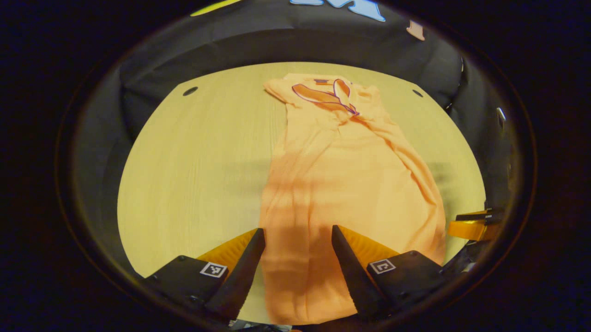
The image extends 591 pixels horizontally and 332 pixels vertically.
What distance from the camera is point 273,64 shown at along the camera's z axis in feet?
1.372

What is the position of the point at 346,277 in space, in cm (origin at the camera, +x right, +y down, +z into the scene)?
(3.7, 8.9, 7.6)

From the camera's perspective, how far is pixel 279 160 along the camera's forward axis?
20.2 centimetres

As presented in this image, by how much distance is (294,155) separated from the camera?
0.204 meters

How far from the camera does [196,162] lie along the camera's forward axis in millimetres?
199

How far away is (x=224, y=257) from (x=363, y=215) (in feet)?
0.533

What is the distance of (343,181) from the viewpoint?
188 millimetres

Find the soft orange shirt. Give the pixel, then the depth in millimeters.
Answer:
(351, 184), 187 millimeters

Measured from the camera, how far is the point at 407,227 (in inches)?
6.10

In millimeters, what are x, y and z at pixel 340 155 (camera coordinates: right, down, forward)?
(64, -25, 207)

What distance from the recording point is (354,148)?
0.703ft

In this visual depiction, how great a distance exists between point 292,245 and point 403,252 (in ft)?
0.532

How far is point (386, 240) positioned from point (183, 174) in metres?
0.321

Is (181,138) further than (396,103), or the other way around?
(396,103)

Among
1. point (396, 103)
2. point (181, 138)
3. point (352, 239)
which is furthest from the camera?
point (396, 103)

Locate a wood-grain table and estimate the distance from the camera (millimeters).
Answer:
(199, 151), 209 millimeters

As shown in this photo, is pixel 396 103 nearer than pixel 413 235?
No

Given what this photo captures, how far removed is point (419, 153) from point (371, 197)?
183mm

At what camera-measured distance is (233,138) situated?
0.224 meters
